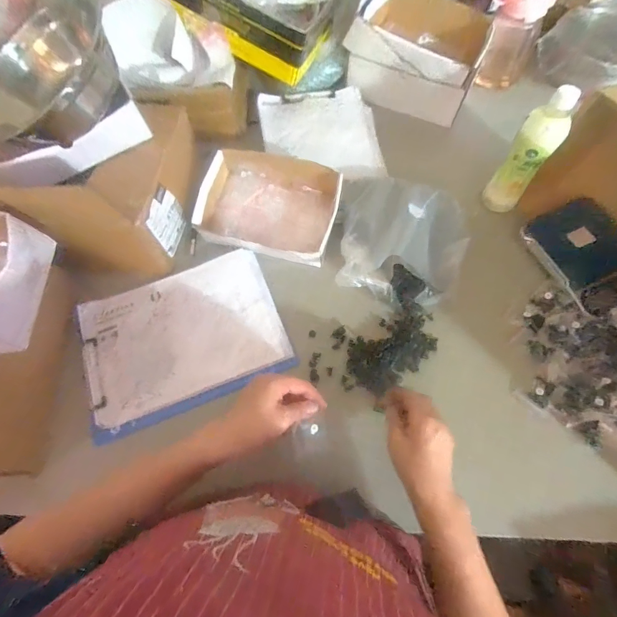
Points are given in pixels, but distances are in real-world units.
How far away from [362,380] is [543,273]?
0.357 m

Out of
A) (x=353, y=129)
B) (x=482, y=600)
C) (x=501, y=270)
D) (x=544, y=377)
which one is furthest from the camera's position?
(x=353, y=129)

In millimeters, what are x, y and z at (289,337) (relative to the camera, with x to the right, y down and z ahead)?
(-30, 46, 562)

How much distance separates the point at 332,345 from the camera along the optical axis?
1.836 feet

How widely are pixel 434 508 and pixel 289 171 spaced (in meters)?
0.560

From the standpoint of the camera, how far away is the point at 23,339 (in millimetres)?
437

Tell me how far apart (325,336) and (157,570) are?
38.0cm

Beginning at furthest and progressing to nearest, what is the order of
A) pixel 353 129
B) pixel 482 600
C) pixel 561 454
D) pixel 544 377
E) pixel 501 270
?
pixel 353 129, pixel 501 270, pixel 544 377, pixel 561 454, pixel 482 600

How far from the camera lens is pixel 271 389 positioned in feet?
1.420

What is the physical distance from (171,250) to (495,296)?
55.1cm

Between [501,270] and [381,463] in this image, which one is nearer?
[381,463]

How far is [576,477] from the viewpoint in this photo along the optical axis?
18.39 inches

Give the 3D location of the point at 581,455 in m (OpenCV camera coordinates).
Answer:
(0.368, 0.198, 0.479)

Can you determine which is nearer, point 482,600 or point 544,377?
point 482,600

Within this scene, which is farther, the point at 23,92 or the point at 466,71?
the point at 466,71

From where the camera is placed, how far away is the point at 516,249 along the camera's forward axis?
61.2cm

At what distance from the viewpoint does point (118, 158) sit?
546 mm

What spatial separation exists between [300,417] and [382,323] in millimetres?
208

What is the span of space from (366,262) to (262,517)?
0.381 m

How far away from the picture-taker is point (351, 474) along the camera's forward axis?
1.600ft

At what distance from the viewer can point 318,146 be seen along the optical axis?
0.716 m

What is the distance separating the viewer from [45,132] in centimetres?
45.4

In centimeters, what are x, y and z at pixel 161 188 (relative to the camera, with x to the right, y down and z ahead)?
(-22.7, -18.4, 54.6)
